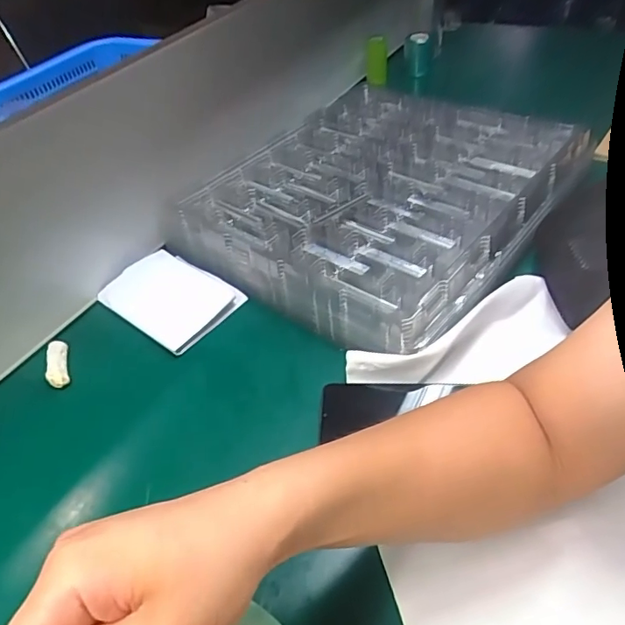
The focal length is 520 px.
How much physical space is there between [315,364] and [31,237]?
0.35m

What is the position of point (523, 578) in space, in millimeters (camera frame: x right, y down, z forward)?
(149, 189, 366)

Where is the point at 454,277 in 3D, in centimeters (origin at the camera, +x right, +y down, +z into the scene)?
(14.1, -3.5, 51.2)

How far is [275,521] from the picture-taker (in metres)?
0.24

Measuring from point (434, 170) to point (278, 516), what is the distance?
21.31 inches

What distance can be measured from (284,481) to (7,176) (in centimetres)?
44.7

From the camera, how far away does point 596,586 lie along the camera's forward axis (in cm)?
35.3

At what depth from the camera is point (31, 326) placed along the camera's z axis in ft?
2.07

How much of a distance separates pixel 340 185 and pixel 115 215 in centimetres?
28.3

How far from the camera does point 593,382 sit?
0.34m

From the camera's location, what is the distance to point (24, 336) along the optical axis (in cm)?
62.9

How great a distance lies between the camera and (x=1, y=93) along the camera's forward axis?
2.884ft

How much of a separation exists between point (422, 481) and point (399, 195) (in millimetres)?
417

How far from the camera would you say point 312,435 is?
1.593 ft

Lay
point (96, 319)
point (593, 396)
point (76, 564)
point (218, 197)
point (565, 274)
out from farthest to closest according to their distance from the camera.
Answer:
1. point (218, 197)
2. point (96, 319)
3. point (565, 274)
4. point (593, 396)
5. point (76, 564)

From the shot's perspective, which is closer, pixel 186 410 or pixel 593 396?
pixel 593 396

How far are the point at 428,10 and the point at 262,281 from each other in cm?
84.9

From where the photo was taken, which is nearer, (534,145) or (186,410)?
(186,410)

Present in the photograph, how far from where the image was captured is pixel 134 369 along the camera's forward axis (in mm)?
540

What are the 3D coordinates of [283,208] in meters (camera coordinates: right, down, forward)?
(-0.037, -0.131, 0.652)

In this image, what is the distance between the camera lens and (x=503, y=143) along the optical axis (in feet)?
2.27

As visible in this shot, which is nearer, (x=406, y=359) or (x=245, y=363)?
(x=406, y=359)

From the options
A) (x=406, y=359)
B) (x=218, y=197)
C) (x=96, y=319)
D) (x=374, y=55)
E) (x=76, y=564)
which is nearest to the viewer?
(x=76, y=564)
